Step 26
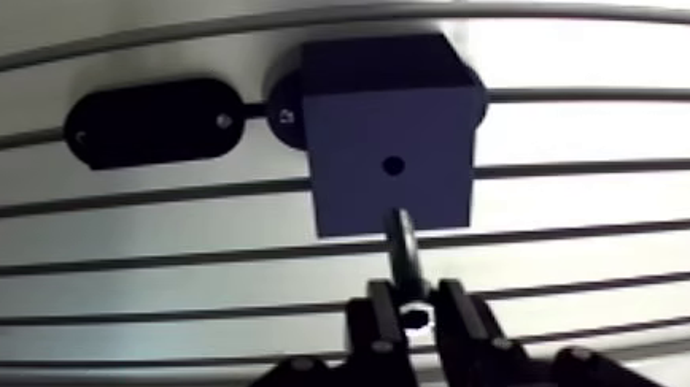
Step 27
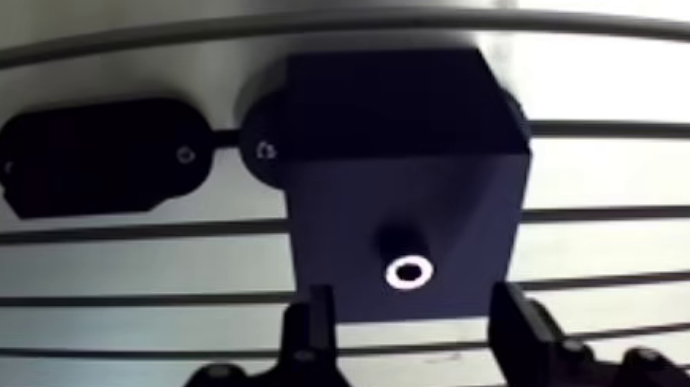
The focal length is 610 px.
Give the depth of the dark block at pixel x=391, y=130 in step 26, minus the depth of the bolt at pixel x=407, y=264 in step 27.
6.1 cm
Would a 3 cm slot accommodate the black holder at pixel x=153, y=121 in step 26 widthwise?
no
